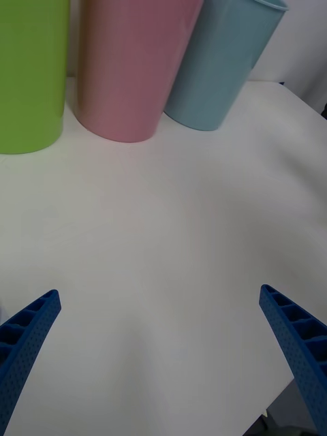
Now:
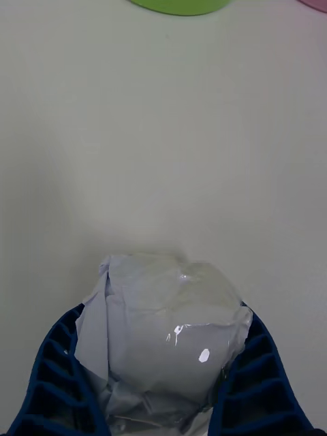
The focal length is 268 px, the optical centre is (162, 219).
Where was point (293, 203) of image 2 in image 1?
[83, 254]
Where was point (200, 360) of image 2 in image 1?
out of view
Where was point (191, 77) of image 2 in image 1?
[19, 189]
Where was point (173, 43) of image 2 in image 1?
[9, 170]
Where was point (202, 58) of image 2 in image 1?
[29, 177]
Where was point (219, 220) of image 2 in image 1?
[26, 271]
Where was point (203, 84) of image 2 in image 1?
[27, 192]
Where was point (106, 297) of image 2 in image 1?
out of view
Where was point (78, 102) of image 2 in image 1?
out of view
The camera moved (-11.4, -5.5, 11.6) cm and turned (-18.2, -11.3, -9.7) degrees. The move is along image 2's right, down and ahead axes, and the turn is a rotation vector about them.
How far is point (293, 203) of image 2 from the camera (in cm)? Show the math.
Same point in image 1: (83, 254)
Lens distortion: small
With the camera's turn undone = (83, 254) rotated by (18.2, 11.3, 9.7) degrees = (140, 159)
Shift in x = 140 - 293 = -153 px
Pixels from centre = 140 - 162 = -22 px
Depth = (focal length · move right - pixels from centre · move ahead) / shift = (268 · (-11.4) - (-22) · 11.6) / (-153) = (-3055.2 - (-255.2)) / (-153) = -2800 / (-153) = 18.3 cm
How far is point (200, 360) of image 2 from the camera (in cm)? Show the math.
Same point in image 1: out of view, so can't triangulate
Estimated depth ≈ 8.5 cm
